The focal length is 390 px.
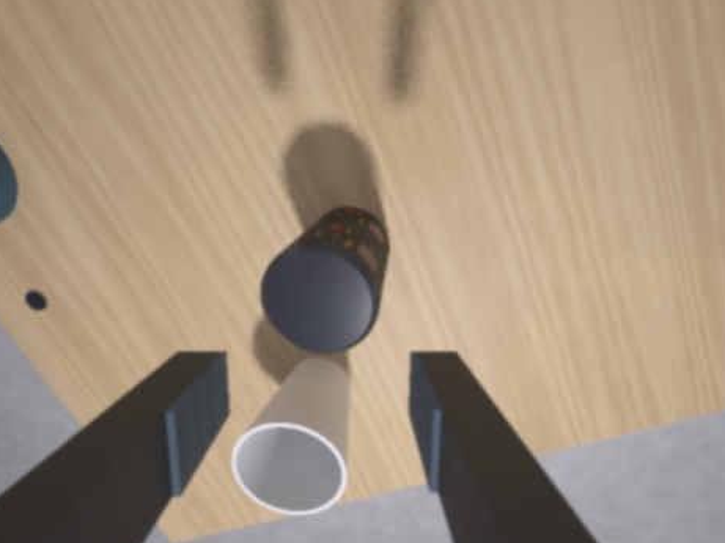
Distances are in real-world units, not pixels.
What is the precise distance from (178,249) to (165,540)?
64.47 inches

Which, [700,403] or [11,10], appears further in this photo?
[700,403]

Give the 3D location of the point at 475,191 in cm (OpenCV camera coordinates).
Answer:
(8.7, -6.1, 29.8)

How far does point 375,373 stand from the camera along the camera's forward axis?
35.8 centimetres

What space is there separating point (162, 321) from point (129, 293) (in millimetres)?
38

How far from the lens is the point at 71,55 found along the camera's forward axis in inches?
11.87

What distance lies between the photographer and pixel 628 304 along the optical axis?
31.1 centimetres

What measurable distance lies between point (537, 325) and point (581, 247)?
0.072 metres

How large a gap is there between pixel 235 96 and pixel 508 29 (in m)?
0.198

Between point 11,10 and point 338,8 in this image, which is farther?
point 11,10

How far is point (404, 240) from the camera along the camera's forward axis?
0.316m

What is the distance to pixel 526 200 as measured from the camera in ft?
0.970

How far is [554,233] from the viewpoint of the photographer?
301mm

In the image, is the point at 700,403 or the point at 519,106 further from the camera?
the point at 700,403

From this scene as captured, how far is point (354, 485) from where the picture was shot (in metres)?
0.404

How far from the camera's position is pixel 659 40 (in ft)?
0.837

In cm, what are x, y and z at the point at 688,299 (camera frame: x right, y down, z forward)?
(25.9, 2.3, 30.5)
